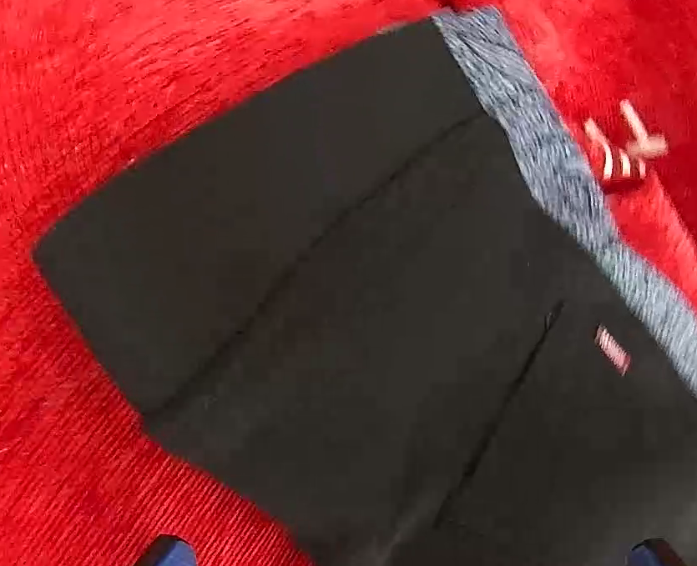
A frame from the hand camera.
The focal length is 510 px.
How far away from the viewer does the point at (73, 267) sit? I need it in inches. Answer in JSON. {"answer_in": 4.3}
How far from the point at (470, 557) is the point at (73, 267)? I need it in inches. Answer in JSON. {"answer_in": 5.7}
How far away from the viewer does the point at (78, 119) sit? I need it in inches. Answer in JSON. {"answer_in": 5.0}
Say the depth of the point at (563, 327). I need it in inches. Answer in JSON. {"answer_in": 7.5}
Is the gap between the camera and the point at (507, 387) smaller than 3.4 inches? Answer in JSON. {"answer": false}
